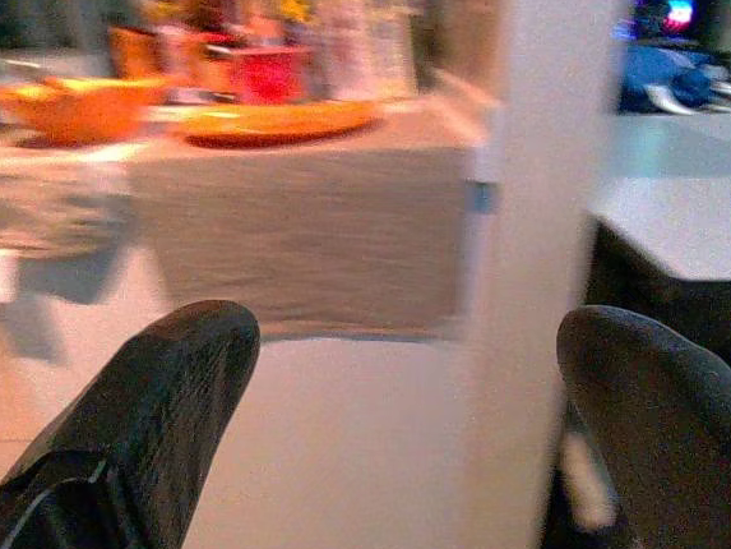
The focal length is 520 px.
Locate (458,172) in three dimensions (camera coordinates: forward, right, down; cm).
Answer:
(48.5, 8.7, -9.5)

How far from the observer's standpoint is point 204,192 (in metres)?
0.502

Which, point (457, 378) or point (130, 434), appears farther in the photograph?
point (457, 378)

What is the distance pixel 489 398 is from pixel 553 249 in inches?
7.86

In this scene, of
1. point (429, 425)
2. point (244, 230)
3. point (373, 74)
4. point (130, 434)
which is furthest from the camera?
point (373, 74)

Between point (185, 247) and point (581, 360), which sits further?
point (185, 247)

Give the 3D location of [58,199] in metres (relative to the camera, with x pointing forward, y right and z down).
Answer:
(0.500, -0.297, -0.072)

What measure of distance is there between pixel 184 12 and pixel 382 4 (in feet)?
1.116

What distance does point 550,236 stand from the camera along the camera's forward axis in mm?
515

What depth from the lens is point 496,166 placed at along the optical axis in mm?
485

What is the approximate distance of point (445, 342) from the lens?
0.584 m

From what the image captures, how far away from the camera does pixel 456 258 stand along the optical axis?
0.526m

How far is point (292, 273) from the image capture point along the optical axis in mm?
542

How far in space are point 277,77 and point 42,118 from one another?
1.060 ft

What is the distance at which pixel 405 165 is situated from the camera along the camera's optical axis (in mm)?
483

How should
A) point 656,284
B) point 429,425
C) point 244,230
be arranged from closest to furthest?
point 656,284 < point 244,230 < point 429,425

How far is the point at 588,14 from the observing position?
1.410 feet

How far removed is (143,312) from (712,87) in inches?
49.89

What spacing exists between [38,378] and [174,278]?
241 millimetres

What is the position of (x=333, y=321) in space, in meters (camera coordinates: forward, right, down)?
(0.572, -0.035, 0.051)

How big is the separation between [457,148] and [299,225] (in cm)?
16.8

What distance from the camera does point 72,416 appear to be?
6.3 cm

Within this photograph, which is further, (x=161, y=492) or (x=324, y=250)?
(x=324, y=250)
